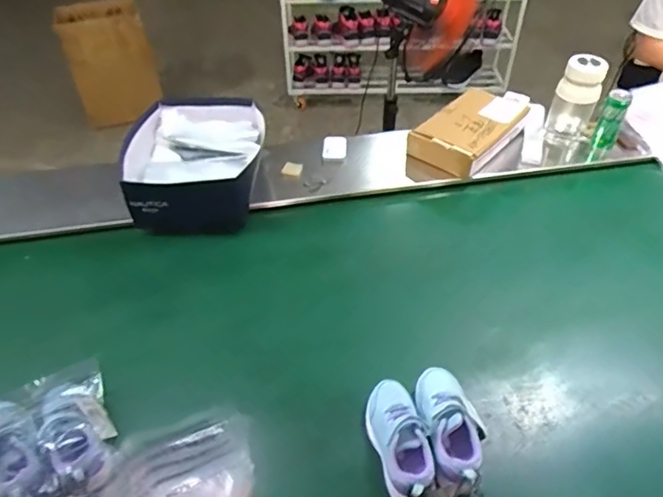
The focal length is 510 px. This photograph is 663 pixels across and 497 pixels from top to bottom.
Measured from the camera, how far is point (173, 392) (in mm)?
907

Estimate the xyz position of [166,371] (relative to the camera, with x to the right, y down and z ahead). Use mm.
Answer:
(-297, 222, 923)

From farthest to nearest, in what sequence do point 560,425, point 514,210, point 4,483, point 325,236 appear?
1. point 514,210
2. point 325,236
3. point 560,425
4. point 4,483

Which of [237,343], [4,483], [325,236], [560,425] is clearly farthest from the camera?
[325,236]

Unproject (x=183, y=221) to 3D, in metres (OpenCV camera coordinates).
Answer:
(-0.303, -0.055, 1.055)

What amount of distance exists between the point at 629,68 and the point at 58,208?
168.4 cm

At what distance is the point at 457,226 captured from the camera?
1116mm

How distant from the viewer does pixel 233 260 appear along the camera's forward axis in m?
1.036

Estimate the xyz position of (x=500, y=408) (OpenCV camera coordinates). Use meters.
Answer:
(0.270, 0.257, 0.823)

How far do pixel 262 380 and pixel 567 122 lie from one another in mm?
939

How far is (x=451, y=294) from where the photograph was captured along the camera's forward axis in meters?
0.996

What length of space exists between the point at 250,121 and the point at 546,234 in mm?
723

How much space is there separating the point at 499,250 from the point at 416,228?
187 mm

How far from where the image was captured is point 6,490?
2.161 feet

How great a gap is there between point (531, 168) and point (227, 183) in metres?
0.720

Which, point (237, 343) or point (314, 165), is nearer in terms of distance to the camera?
point (237, 343)

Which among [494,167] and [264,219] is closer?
[264,219]

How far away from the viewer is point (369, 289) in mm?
962

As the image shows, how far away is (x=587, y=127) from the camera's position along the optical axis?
1.242 metres

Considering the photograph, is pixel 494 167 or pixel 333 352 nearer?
pixel 333 352

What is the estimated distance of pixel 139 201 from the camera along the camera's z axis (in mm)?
1007

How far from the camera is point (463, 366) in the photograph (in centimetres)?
91.8

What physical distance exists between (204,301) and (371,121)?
1.228 m
